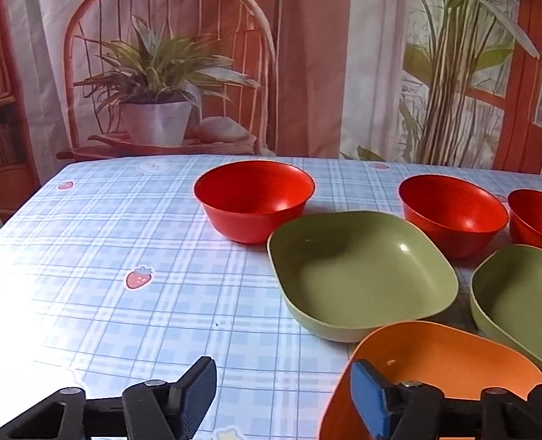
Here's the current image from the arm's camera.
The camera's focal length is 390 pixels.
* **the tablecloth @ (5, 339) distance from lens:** 26 cm.
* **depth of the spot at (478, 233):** 30 cm.
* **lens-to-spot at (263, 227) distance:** 33 cm.
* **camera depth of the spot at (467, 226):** 37 cm.
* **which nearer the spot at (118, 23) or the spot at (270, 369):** The spot at (270, 369).
